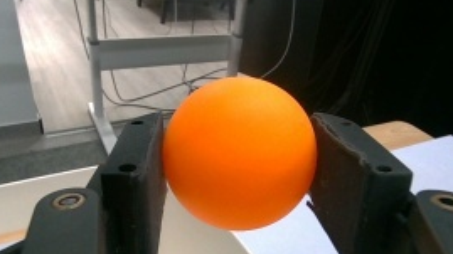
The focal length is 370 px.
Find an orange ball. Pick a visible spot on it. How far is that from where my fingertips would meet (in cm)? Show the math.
Where the fingertips would meet: at (229, 159), depth ≈ 10.8 cm
Orange ball: at (239, 155), depth ≈ 9.7 cm
Forward = object depth - fingertip depth = 9.7 - 10.8 = -1.1 cm
Right of the fingertips ≈ 0.2 cm
Down from the fingertips ≈ -0.1 cm
Distance = sqrt(forward^2 + right^2 + down^2) = sqrt((-1.1)^2 + 0.2^2 + (-0.1)^2) = 1.1 cm
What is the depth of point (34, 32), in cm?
294.2
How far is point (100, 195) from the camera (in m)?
0.08
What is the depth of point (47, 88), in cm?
216.6
